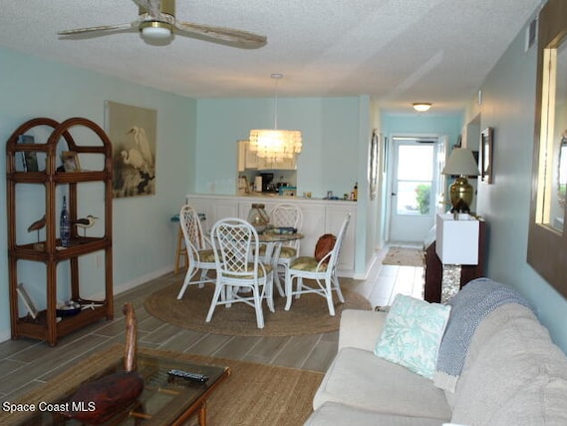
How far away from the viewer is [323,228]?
6.61 metres

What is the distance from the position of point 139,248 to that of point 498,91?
412 centimetres

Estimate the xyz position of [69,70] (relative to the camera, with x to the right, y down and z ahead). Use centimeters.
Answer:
(-197, -131, 468)

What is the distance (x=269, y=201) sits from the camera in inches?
267

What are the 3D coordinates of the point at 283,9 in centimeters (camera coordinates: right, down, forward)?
(0, -114, 286)

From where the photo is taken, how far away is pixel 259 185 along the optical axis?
301 inches

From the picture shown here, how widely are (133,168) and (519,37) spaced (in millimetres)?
4077

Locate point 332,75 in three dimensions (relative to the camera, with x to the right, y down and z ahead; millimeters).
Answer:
(470, -1324, 4930)

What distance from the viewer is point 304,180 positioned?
6.89 m

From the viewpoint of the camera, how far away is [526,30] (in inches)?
118

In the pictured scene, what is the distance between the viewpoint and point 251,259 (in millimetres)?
4943

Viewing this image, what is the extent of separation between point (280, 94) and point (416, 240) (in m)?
4.72

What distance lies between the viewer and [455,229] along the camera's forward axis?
11.6 ft

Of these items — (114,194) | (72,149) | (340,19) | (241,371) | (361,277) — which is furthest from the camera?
(361,277)

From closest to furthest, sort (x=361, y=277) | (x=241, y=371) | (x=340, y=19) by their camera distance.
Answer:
(x=340, y=19), (x=241, y=371), (x=361, y=277)

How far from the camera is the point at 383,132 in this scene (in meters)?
8.73

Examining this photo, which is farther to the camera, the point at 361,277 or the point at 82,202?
the point at 361,277

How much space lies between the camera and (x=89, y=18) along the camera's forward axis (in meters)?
3.16

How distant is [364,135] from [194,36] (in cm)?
349

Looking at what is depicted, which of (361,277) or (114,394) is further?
(361,277)

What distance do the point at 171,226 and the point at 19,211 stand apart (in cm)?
260

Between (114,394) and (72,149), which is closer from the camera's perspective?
(114,394)

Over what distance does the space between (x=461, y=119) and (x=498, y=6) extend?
5.92 m
